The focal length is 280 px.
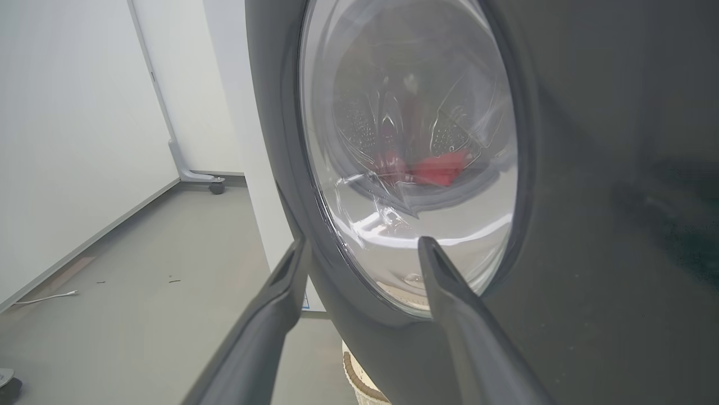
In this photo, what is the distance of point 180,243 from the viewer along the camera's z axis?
2.182ft

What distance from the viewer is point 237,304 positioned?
56.7cm

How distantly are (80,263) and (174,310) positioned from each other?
0.258 metres

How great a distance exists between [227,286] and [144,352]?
0.592ft

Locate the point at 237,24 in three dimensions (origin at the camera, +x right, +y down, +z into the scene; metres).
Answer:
(-0.160, -0.250, 0.348)

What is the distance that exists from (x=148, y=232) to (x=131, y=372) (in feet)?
1.200

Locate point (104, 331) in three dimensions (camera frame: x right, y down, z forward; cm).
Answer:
(-45.4, 20.6, 46.4)

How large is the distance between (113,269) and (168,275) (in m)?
0.117

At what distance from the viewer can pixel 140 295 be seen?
0.535 meters

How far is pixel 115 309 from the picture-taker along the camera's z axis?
0.501 metres

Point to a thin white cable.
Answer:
(47,297)

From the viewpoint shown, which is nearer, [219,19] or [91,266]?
[219,19]

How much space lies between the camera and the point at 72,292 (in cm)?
50.7

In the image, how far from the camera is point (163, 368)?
44.0cm

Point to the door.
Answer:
(589, 224)

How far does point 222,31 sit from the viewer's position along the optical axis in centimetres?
35.5

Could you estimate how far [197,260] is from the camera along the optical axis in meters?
0.635
